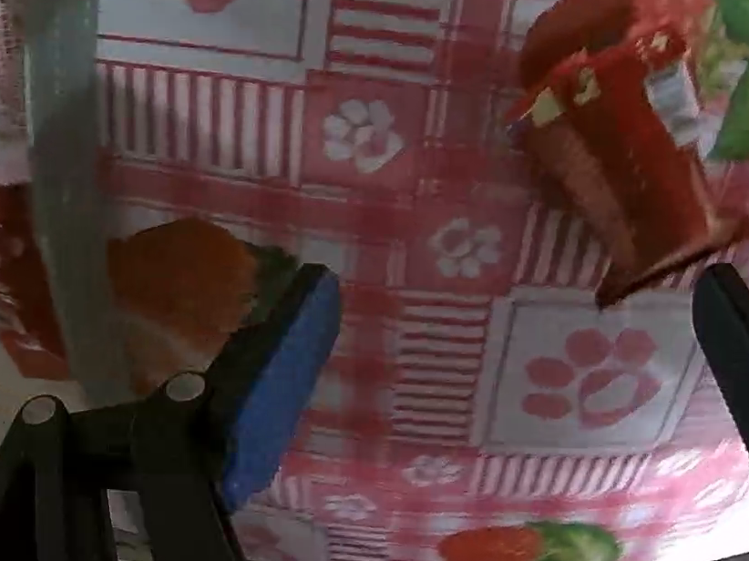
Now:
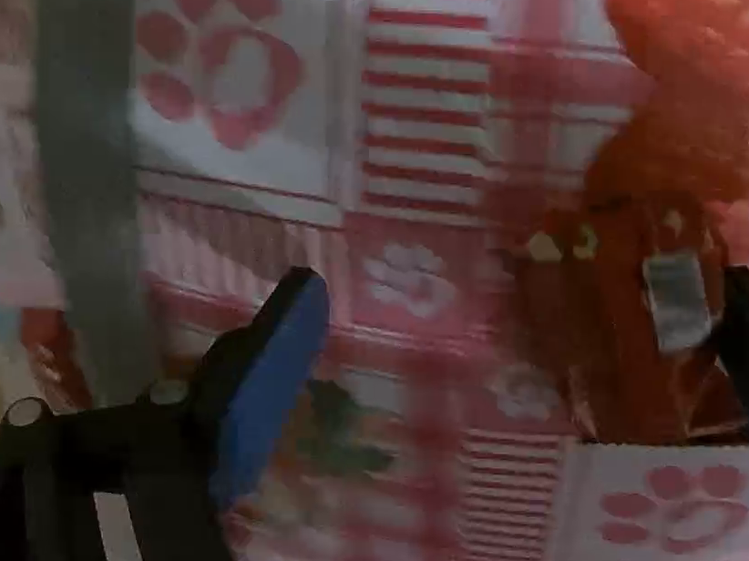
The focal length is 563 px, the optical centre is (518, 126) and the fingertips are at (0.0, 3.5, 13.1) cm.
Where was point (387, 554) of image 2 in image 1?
[317, 441]
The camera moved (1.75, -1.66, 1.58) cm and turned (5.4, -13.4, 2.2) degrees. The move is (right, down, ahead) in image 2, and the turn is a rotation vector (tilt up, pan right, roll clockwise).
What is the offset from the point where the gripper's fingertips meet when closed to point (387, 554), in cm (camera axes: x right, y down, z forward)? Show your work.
In image 1: (317, 441)
Lens distortion: noticeable, but triangulation still works here
Without the rotation = (317, 441) rotated by (-5.4, 13.4, -2.2) degrees = (462, 501)
Shift in x = 462 − 387 = 75 px
Pixels from centre = 462 − 518 = -56 px
Depth = (focal length × move right − pixels from centre × move ahead) ÷ shift = (563 × 1.75 − (-56) × 1.58) ÷ 75 = (985.25 − (-88.48)) ÷ 75 = 1073.73 ÷ 75 = 14.3 cm
Right of the camera ≈ -4.3 cm
Down from the camera ≈ 14.2 cm
Offset = (right, down, depth) − fingertips = (-4.3, 14.2, 14.3) − (0.0, 3.5, 13.1) = (-4.3, 10.7, 1.2) cm
Is that point where the fingertips would close? no
